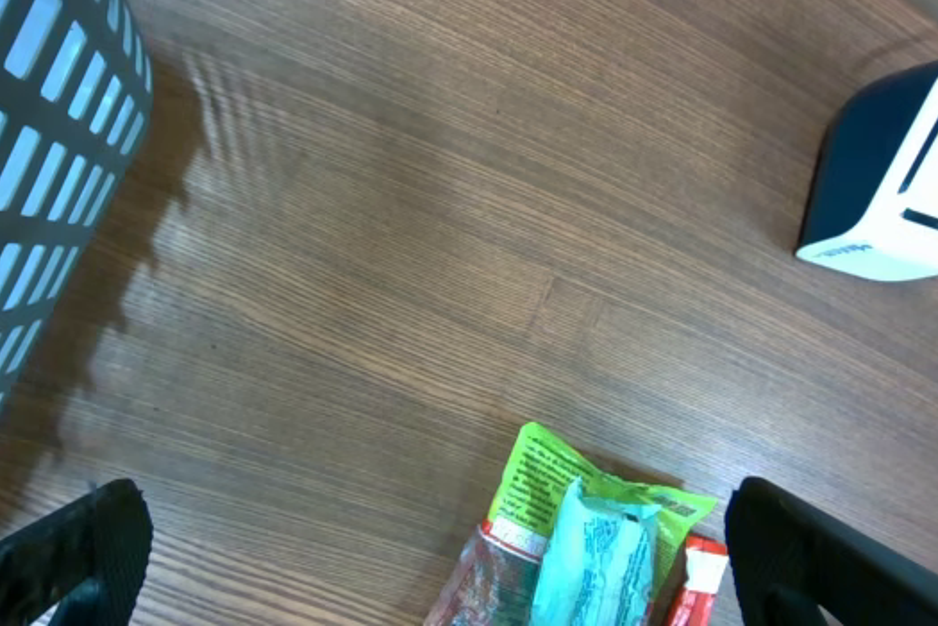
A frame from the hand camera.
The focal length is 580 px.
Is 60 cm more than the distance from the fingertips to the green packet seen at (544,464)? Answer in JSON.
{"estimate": true}
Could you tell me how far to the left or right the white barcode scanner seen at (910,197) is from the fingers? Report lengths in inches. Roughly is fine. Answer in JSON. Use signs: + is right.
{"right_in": 10}
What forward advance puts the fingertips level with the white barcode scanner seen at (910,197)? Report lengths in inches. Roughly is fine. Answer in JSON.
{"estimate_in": 10}
